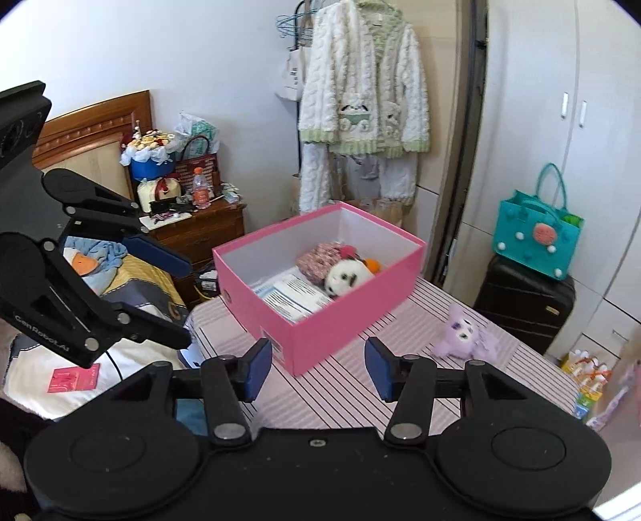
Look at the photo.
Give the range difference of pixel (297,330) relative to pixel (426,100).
-67.8 cm
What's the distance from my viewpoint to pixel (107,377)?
59.5 cm
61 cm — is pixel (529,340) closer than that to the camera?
no
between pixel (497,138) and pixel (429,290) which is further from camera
pixel (497,138)
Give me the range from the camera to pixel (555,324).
76.4 cm
